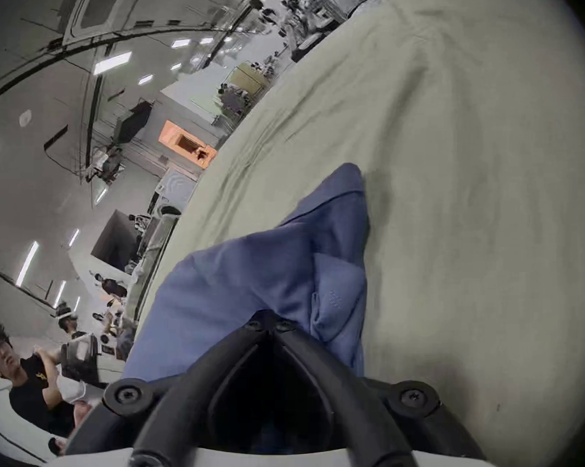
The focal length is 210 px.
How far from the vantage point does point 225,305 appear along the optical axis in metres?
0.11

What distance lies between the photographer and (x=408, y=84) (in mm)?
116

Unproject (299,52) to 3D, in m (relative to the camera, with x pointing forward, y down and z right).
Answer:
(2.516, -2.937, 0.184)

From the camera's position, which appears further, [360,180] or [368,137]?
[368,137]

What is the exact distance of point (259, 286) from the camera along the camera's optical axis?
4.08 inches

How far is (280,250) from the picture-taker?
0.10 metres

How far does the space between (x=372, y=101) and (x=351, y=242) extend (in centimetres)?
13.4

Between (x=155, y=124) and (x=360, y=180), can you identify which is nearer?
(x=360, y=180)

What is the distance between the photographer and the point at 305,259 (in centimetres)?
9.7

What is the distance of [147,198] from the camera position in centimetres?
638.6

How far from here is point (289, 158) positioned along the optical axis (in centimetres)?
21.5

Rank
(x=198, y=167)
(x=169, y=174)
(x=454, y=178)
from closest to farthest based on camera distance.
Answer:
(x=454, y=178)
(x=169, y=174)
(x=198, y=167)

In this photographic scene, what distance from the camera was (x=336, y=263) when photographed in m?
0.09

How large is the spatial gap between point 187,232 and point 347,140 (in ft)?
1.78

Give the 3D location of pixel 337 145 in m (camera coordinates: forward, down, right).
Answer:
(0.157, -0.071, 0.038)

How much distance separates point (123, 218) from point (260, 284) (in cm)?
802.8

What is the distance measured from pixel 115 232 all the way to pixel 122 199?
123.4 cm

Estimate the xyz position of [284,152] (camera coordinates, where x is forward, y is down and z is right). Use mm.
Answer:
(235, -97, -8)

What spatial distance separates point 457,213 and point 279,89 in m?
0.70

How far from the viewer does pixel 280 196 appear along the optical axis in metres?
0.19

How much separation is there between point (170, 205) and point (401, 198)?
9.877 feet

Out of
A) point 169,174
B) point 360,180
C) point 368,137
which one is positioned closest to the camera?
point 360,180

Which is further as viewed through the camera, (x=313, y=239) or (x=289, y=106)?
(x=289, y=106)
